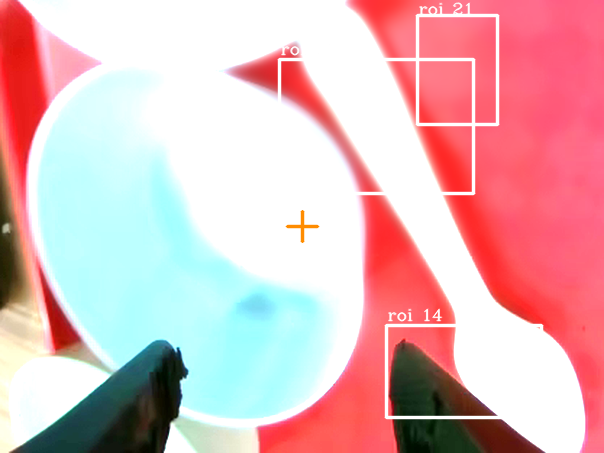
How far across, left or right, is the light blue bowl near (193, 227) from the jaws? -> 0.037 metres left
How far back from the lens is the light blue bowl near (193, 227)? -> approx. 0.195 metres
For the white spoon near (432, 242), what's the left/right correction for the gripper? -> 0.047 metres right
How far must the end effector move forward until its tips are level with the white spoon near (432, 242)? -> approx. 0.055 metres
